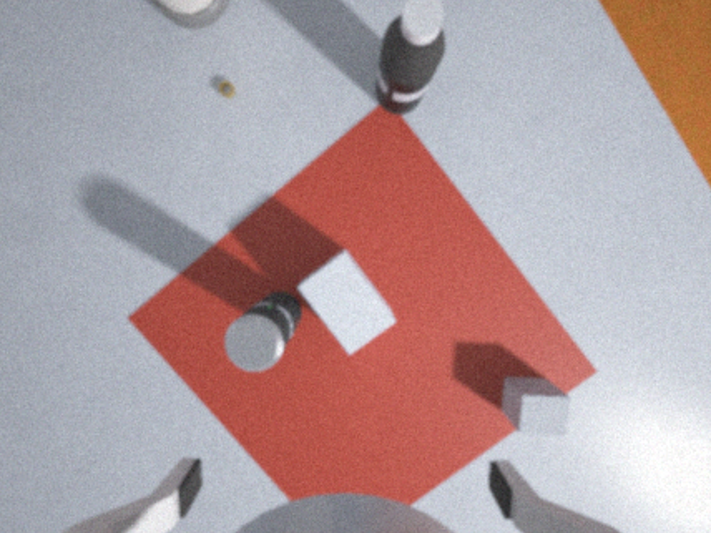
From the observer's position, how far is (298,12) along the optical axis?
441 mm

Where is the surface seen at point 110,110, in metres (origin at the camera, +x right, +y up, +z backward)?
(-0.287, 0.182, -0.452)

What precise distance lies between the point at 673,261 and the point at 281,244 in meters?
0.471

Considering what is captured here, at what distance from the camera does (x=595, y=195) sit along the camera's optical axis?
1.517 feet

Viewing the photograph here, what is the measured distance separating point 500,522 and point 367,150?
1.667 ft

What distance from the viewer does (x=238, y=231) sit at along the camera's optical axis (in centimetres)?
46.6

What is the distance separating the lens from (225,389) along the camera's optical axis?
48.7cm

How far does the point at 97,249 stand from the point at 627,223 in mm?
639

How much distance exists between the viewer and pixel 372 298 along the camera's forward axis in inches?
16.09

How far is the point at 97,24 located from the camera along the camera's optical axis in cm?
44.3

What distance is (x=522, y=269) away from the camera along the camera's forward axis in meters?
0.472

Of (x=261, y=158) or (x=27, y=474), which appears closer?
(x=261, y=158)

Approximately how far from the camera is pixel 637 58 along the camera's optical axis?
1284mm

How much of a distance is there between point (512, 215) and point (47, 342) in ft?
1.964

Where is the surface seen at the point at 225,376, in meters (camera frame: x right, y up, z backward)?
(-0.166, -0.140, -0.486)
